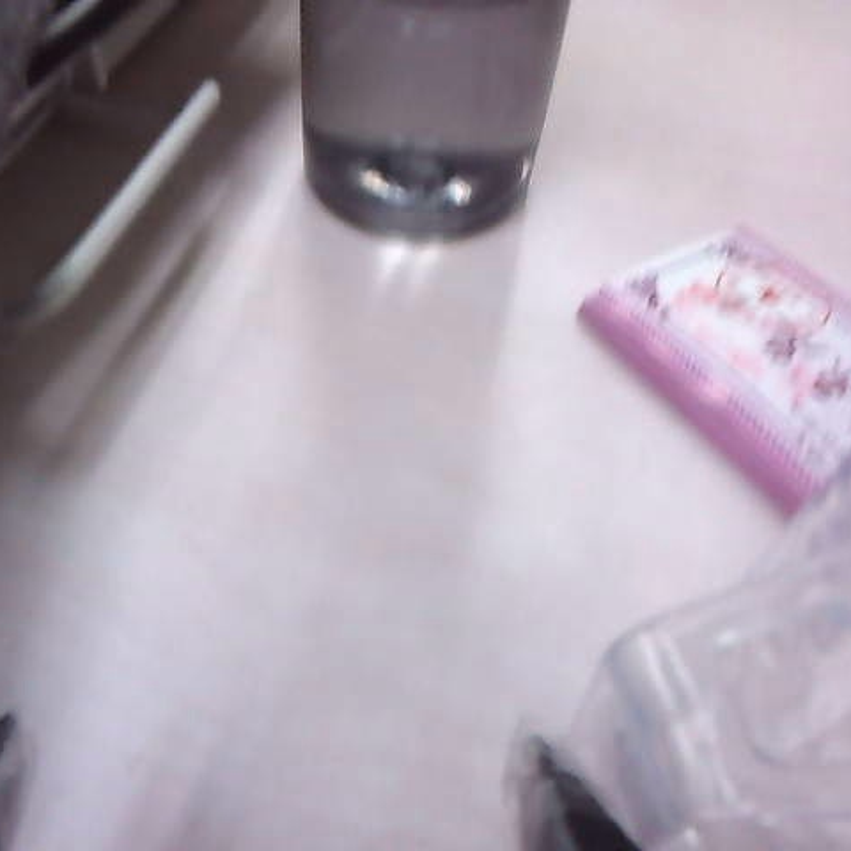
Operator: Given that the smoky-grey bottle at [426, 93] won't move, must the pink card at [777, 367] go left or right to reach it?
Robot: left
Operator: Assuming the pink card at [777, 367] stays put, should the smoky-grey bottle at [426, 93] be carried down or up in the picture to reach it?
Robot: down
